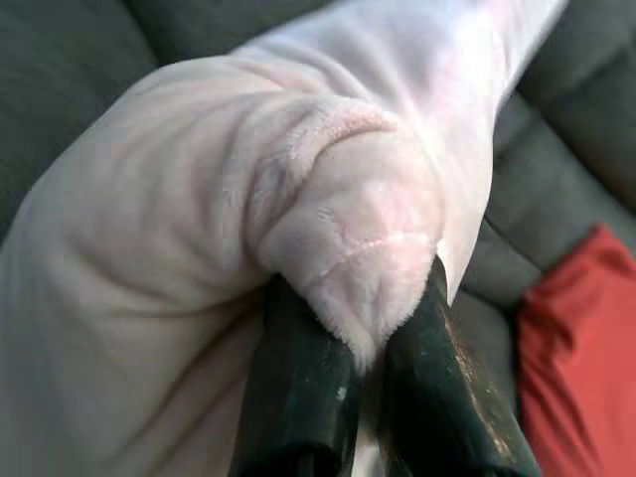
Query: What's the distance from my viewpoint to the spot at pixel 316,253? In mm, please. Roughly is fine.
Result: Approximately 58 mm.
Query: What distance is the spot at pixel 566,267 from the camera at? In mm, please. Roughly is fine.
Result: Roughly 776 mm.
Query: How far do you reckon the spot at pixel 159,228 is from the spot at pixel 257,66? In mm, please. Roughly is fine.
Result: About 80 mm, straight-line.
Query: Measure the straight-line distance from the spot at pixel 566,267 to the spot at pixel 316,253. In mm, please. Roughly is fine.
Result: My estimate is 865 mm.
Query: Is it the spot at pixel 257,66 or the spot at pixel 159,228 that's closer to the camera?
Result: Closer: the spot at pixel 159,228
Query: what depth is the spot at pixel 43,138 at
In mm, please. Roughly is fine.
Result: Close to 274 mm.
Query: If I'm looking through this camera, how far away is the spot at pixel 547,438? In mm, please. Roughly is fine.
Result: I'd estimate 626 mm.
